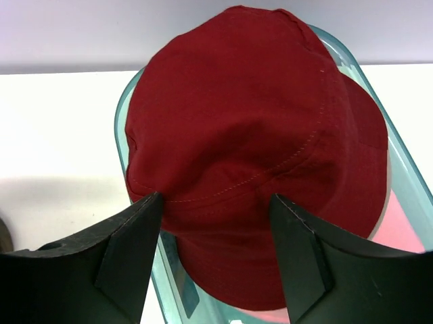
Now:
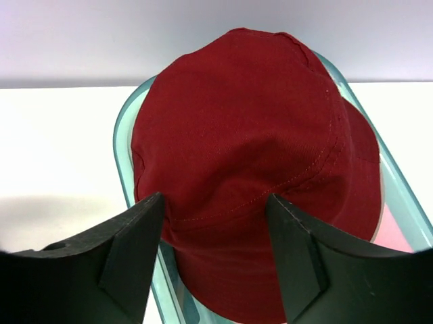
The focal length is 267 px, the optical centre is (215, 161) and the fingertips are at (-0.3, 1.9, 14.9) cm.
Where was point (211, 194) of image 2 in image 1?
[197, 176]
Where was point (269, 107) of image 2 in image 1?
[259, 88]
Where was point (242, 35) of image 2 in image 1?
[238, 13]
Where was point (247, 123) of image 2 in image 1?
[234, 106]
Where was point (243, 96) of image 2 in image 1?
[232, 76]
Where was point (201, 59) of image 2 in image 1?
[194, 40]
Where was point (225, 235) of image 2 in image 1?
[212, 218]
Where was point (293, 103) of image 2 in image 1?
[284, 84]
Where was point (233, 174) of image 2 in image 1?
[220, 157]
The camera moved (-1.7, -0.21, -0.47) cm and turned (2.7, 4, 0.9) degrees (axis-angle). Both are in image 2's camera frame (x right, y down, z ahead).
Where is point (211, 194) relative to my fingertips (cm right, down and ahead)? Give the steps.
Match in image 1: (197, 176)
Lens distortion: small
Without the rotation = (197, 176) rotated by (-2.7, -4, -0.9) degrees = (178, 189)
Disparity in x = 178 - 211 = -33 px
Pixels from centre = 178 - 215 = -37 px
Depth = (focal length * move right - pixels from centre * move ahead) / disparity = (267 * (-1.7) - (-37) * (-0.47)) / (-33) = (-453.9 - 17.39) / (-33) = -471.29 / (-33) = 14.3 cm
Right of the camera = (x - centre x) * depth / focal length = (211 - 215) * 14.3 / 267 = -0.2 cm
Down from the camera = (y - centre y) * depth / focal length = (194 - 161) * 14.3 / 267 = 1.8 cm
From the fingertips = (right, down, depth) - fingertips = (-0.2, 1.8, 14.3) - (-0.3, 1.9, 14.9) = (0.1, -0.1, -0.6) cm
Between the fingers? yes
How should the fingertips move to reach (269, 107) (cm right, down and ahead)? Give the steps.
Match in image 1: (259, 88)
Lens distortion: small
Without the rotation = (259, 88) rotated by (-2.7, -4, -0.9) degrees = (239, 101)
Disparity in x = 239 - 269 = -30 px
Pixels from centre = 239 - 215 = 24 px
Depth = (focal length * move right - pixels from centre * move ahead) / disparity = (267 * (-1.7) - 24 * (-0.47)) / (-30) = (-453.9 - (-11.28)) / (-30) = -442.62 / (-30) = 14.8 cm
Right of the camera = (x - centre x) * depth / focal length = (269 - 215) * 14.8 / 267 = 3.0 cm
Down from the camera = (y - centre y) * depth / focal length = (107 - 161) * 14.8 / 267 = -3.0 cm
From the fingertips = (right, down, depth) - fingertips = (3.0, -3.0, 14.8) - (-0.3, 1.9, 14.9) = (3.3, -4.9, -0.1) cm
Between the fingers? no
